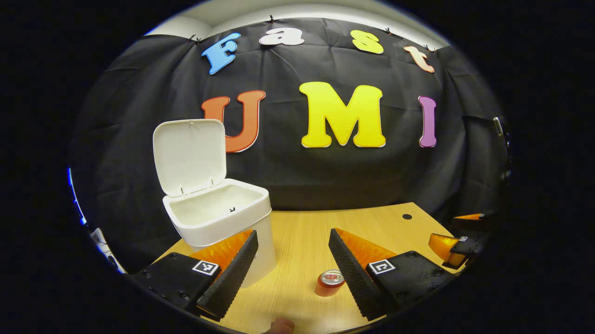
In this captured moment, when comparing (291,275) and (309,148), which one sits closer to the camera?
(291,275)

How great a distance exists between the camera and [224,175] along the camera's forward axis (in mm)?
369

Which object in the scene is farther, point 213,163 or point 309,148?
point 309,148

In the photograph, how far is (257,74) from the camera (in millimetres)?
489

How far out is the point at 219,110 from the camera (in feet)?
1.712

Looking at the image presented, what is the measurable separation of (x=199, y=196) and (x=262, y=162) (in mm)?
299

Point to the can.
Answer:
[329, 282]

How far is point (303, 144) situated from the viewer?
52.6cm

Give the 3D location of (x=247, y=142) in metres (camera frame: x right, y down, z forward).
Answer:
(-0.188, -0.124, 0.541)

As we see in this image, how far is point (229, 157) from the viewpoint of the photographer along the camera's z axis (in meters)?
0.557

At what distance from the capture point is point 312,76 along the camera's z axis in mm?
475

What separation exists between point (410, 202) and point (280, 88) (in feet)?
2.857

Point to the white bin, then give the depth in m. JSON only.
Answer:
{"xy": [218, 218], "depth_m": 0.176}

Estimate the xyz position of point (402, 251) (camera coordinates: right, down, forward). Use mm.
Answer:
(347, 299, 321)

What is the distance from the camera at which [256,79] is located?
493mm

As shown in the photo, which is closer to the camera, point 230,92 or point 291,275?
point 291,275

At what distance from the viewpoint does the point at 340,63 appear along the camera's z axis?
0.457 metres

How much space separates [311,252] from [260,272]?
0.184 meters

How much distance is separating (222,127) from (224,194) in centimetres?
19.9
